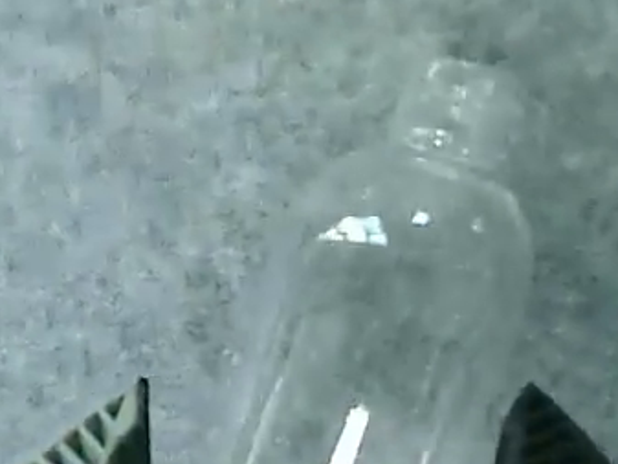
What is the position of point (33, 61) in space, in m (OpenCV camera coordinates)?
(-0.057, -0.035, 0.171)

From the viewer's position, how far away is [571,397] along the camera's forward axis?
156mm

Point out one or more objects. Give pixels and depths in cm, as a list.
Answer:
- uncapped bottle (378,397): 16.0 cm

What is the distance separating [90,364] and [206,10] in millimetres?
75

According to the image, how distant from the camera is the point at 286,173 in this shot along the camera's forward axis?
16.3 cm

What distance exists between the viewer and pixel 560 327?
0.511 feet

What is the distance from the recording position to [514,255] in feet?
0.514

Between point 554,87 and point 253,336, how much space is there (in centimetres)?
7.2

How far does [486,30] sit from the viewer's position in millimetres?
159

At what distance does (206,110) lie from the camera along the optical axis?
166mm

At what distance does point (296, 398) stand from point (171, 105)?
64 millimetres

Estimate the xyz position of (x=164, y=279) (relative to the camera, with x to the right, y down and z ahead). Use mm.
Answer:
(-29, 10, 166)

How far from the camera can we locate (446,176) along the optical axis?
15.9 centimetres

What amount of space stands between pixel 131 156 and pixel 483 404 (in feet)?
0.277

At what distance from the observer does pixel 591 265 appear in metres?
0.155
